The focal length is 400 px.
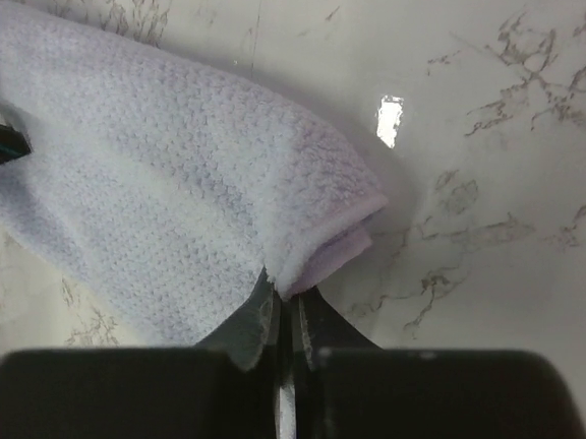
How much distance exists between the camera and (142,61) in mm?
151

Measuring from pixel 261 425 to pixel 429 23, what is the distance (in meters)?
0.109

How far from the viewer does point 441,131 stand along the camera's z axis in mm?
116

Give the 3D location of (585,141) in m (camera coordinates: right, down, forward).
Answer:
(0.073, -0.019, 0.098)

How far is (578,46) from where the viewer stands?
0.095 meters

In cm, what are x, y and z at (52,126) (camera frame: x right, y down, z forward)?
(-11.8, -4.6, 19.3)

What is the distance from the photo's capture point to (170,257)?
0.574 ft

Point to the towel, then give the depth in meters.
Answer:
(153,178), 0.162 meters

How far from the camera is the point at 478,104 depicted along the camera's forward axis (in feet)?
0.357

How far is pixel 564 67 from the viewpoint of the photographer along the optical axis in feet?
0.318

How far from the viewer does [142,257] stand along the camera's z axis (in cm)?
18.4

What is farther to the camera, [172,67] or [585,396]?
[172,67]

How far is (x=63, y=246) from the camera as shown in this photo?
21.6cm

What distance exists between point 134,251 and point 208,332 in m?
0.052

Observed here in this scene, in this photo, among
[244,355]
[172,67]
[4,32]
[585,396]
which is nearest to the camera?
[244,355]

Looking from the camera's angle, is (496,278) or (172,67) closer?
(496,278)

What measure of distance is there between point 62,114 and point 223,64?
0.079 meters

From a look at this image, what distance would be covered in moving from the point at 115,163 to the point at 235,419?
0.154m
